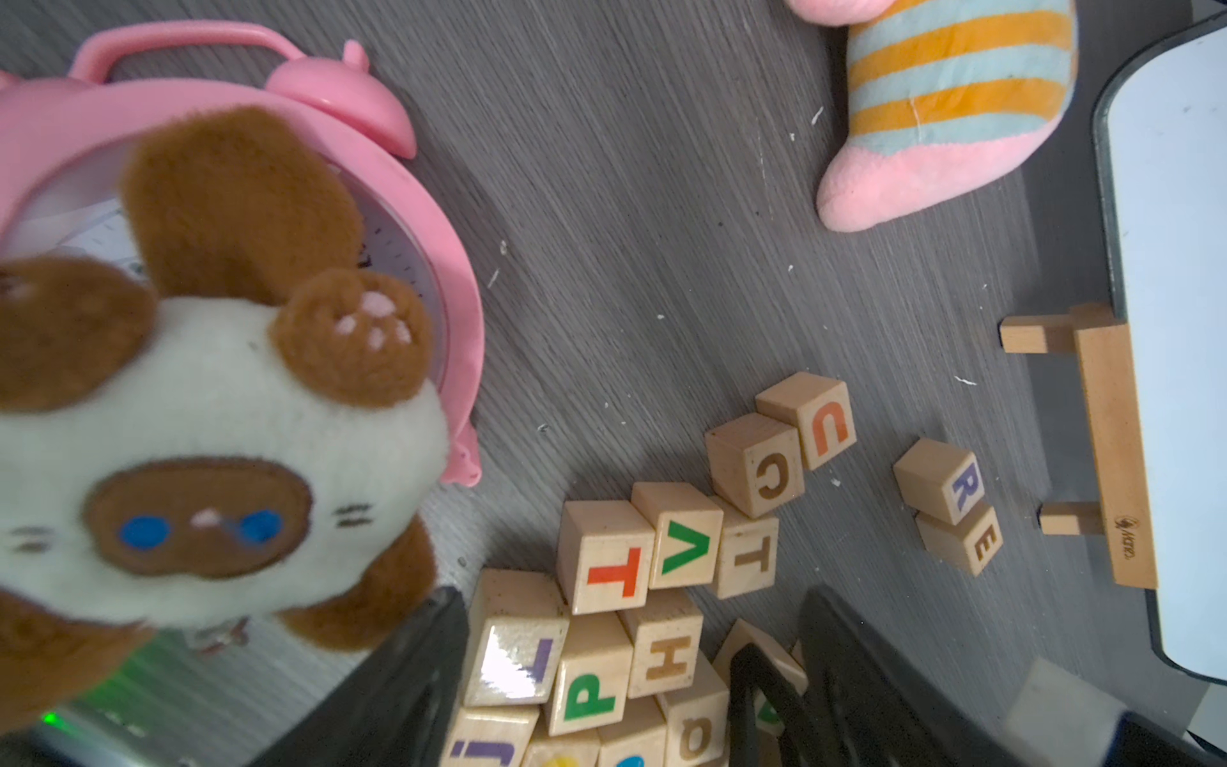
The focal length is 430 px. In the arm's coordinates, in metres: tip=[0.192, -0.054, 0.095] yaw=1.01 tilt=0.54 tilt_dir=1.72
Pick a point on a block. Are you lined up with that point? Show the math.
Block: at (607, 536)
Where the gripper would land: (536, 481)
Offset right in the image ≈ 0.018 m
Offset up in the image ≈ -0.012 m
Image right, in the arm's axes = (cos(yaw), sin(yaw)) = (cos(1.01), sin(1.01)) = (0.532, 0.847)
Image up, in the arm's axes = (-sin(yaw), cos(yaw)) = (-0.847, 0.532)
Move = offset right * image right + offset up * image up = 0.018 * (0.532, 0.847) + (-0.012) * (-0.847, 0.532) = (0.020, 0.009) m
Goal = tip + move = (0.192, -0.054) + (0.020, 0.009) = (0.212, -0.045) m
Distance to move = sqrt(0.020^2 + 0.009^2) = 0.022 m
Lined up (within 0.02 m)? 0.022 >= 0.02, so no
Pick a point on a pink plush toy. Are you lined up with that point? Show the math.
Pink plush toy: at (960, 70)
Where the gripper would land: (536, 481)
Offset right in the image ≈ 0.133 m
Offset up in the image ≈ 0.139 m
Image right, in the arm's axes = (cos(yaw), sin(yaw)) = (cos(1.01), sin(1.01)) = (0.532, 0.847)
Image up, in the arm's axes = (-sin(yaw), cos(yaw)) = (-0.847, 0.532)
Move = offset right * image right + offset up * image up = 0.133 * (0.532, 0.847) + 0.139 * (-0.847, 0.532) = (-0.047, 0.187) m
Goal = tip + move = (0.192, -0.054) + (-0.047, 0.187) = (0.145, 0.133) m
Distance to move = sqrt((-0.047)^2 + 0.187^2) = 0.193 m
Lined up (within 0.02 m)? 0.193 >= 0.02, so no
